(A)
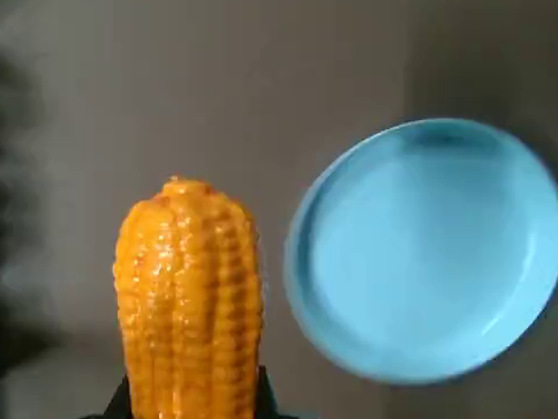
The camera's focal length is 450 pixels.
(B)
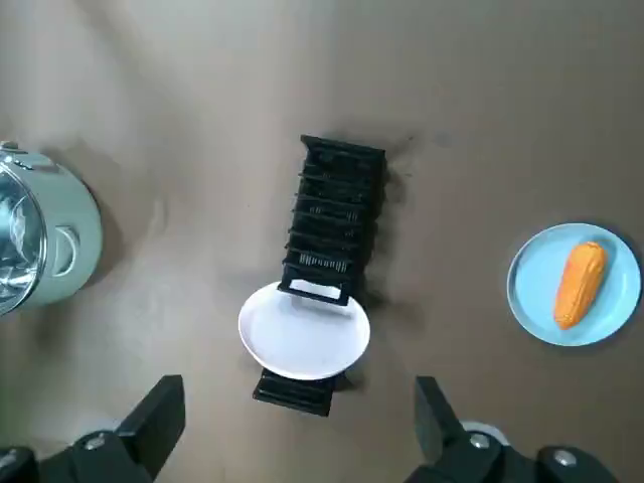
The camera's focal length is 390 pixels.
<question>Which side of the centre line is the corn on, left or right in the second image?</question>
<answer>right</answer>
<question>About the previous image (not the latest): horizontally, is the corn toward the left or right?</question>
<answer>left</answer>
